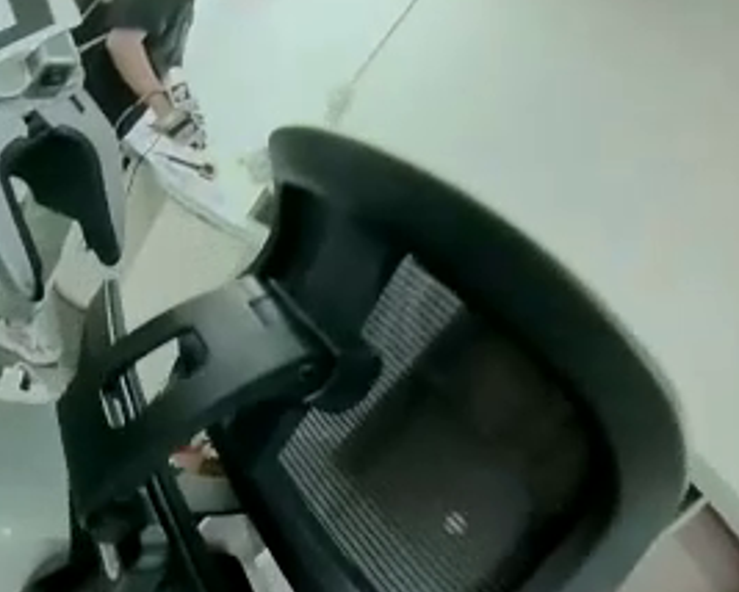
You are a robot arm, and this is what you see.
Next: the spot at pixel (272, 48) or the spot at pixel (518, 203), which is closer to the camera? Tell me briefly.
Should be the spot at pixel (518, 203).

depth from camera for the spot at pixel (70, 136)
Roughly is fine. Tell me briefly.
About 23 centimetres from the camera.

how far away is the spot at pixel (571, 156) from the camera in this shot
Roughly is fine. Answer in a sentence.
It's roughly 118 centimetres from the lens.

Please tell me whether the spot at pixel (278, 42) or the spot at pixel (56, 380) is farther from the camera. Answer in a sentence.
It's the spot at pixel (278, 42).

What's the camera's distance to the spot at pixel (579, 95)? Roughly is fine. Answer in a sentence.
The spot at pixel (579, 95) sits about 122 centimetres away.

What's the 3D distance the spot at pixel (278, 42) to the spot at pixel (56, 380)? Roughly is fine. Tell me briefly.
Straight line: 202 centimetres.

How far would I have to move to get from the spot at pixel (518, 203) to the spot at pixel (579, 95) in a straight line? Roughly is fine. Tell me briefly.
Around 39 centimetres, point to point.

